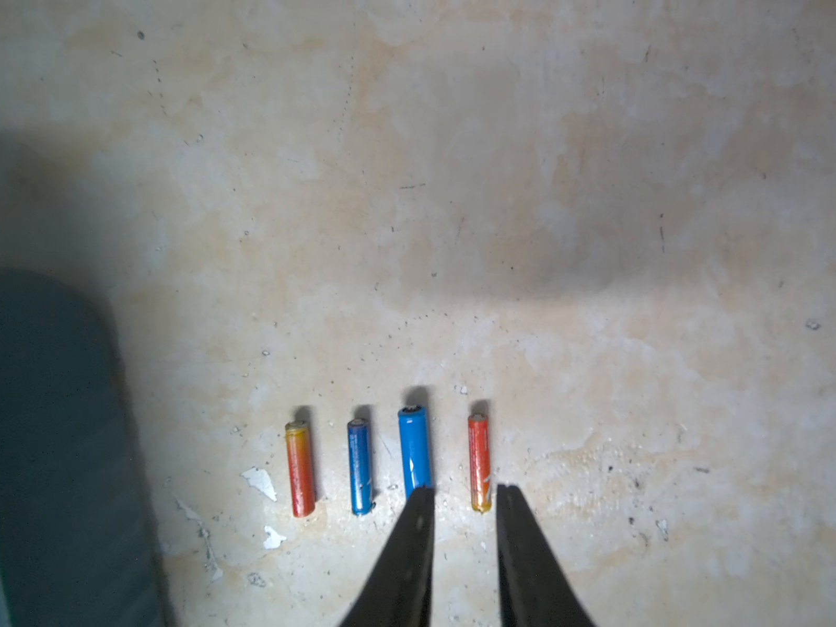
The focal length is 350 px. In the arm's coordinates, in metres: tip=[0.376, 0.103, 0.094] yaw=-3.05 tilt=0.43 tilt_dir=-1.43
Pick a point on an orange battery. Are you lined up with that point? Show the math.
Orange battery: pixel (480, 462)
Where the gripper would land: (453, 409)
Offset right in the image ≈ 0.013 m
Offset up in the image ≈ -0.021 m
Image right, in the arm's axes = (cos(yaw), sin(yaw)) = (cos(-3.05), sin(-3.05)) = (-0.996, -0.091)
Image up, in the arm's axes = (-sin(yaw), cos(yaw)) = (0.091, -0.996)
Move = offset right · image right + offset up · image up = 0.013 · (-0.996, -0.091) + (-0.021) · (0.091, -0.996) = (-0.015, 0.020) m
New position = tip + move = (0.376, 0.103) + (-0.015, 0.020) = (0.361, 0.123) m
Distance to move = √((-0.015)² + 0.020²) = 0.025 m
Lined up (within 0.02 m)? 0.025 ≥ 0.02, so no
